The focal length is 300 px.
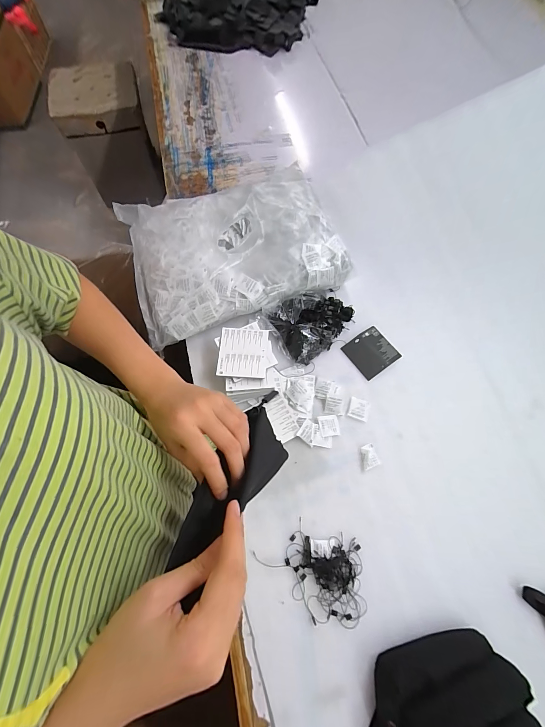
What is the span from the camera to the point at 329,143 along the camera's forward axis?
3.390ft

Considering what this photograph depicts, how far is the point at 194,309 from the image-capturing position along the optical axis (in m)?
0.60

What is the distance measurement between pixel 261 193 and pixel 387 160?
13.93 inches

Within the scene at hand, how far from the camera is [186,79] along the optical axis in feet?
3.37

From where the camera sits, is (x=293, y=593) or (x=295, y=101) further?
(x=295, y=101)

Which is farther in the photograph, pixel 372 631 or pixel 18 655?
pixel 372 631

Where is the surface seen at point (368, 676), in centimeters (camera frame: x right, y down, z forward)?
(13.9, 45.2, 43.1)

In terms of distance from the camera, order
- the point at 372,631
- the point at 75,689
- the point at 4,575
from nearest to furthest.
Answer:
the point at 4,575, the point at 75,689, the point at 372,631

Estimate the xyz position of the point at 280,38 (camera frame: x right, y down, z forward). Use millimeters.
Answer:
(33, -1262, 1159)

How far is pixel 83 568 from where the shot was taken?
197 millimetres

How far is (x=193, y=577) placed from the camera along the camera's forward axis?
212 mm

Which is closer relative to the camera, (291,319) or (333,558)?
(333,558)

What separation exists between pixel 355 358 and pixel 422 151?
55.2 cm

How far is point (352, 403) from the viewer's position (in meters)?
0.59

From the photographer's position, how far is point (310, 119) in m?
1.06

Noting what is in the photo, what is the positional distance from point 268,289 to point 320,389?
9.11 inches

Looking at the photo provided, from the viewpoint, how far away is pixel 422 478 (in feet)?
1.81

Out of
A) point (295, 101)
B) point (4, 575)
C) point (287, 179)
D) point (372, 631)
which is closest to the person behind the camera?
point (4, 575)

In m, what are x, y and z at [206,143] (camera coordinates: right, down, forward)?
(-0.199, -0.661, 0.899)

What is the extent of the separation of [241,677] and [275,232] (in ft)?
2.62

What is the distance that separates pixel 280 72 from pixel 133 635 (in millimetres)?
1603

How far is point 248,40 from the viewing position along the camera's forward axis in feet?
3.79

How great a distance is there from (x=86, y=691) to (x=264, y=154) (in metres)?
1.11
